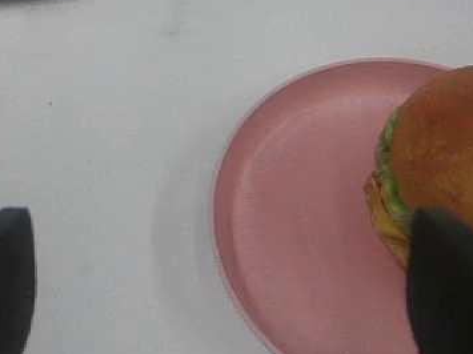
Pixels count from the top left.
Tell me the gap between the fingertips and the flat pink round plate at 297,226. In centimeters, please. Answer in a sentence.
I'd put it at 27.1 cm.

